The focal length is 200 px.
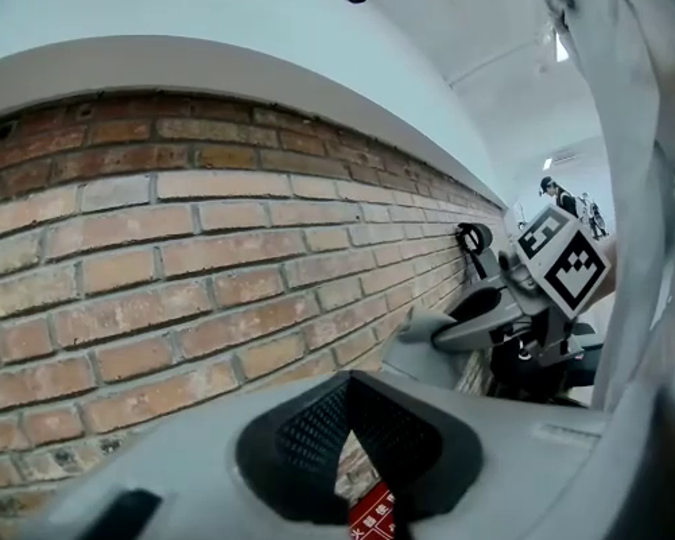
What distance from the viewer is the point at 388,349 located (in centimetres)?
23.1

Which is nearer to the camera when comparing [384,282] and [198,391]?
[198,391]

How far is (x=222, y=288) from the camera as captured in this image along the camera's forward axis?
0.282 meters

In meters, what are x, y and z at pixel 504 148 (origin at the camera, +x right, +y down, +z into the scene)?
(2.632, -1.951, 2.386)

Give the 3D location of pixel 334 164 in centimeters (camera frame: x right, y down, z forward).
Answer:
(-0.7, -26.4, 47.8)

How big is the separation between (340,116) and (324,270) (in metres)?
0.375

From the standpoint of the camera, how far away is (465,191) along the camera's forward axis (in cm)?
123.8

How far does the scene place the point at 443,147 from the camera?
25.93 inches

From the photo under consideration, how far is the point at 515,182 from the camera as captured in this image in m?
2.763

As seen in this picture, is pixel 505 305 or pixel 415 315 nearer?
pixel 505 305

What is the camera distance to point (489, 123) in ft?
7.069

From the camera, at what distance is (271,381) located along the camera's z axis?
0.972 feet

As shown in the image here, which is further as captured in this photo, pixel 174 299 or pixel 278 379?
pixel 278 379

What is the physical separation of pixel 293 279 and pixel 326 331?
0.120 meters

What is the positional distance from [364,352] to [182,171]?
490 millimetres

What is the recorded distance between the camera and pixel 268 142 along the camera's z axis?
372 millimetres

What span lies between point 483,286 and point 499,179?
120.20 inches
